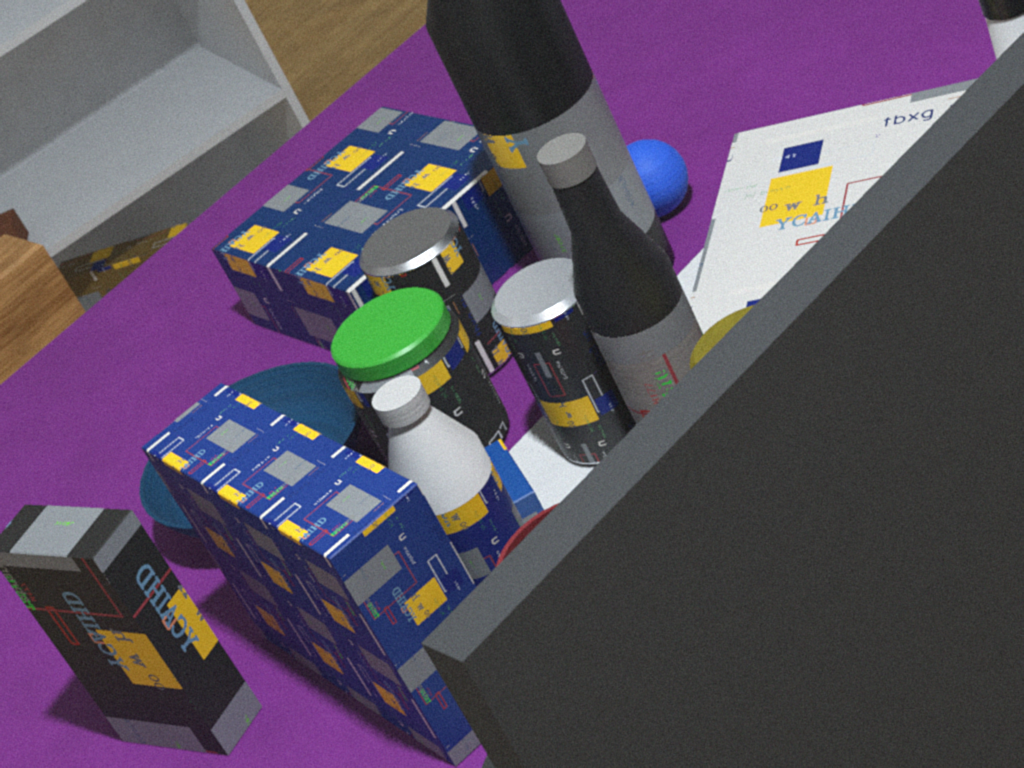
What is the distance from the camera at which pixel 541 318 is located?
54.39 inches

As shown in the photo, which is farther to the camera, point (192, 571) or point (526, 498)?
point (192, 571)

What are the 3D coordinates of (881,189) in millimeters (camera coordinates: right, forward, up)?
(127, 783, 67)

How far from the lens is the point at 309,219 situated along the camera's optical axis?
1703mm

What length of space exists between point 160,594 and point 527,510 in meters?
0.23

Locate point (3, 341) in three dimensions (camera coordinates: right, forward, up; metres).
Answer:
(-0.576, 2.586, 0.048)

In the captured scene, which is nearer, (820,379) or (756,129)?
(820,379)

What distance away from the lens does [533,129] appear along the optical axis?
4.915 ft

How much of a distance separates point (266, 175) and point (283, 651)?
0.65 m

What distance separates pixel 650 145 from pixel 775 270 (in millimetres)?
151

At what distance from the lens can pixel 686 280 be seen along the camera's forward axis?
1.57 m

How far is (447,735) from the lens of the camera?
1273 millimetres

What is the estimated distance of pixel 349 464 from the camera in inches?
49.46

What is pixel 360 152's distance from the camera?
175.5 centimetres

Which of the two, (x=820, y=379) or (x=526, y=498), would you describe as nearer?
(x=820, y=379)

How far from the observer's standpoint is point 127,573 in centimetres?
130.4

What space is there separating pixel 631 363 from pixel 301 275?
371 millimetres
